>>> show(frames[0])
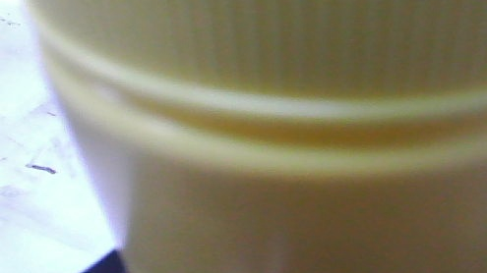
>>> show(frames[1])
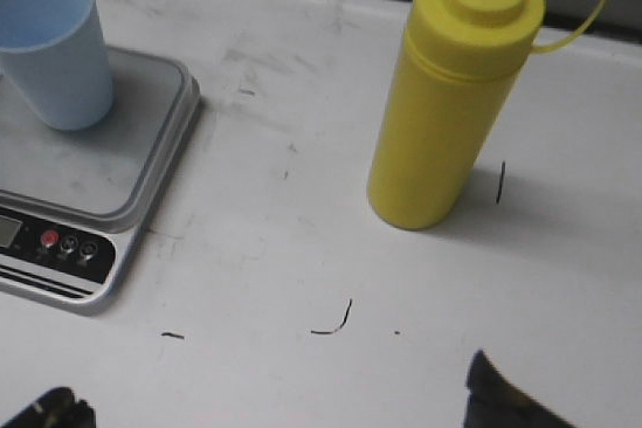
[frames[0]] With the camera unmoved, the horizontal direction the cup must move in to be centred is left.
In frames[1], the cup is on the left.
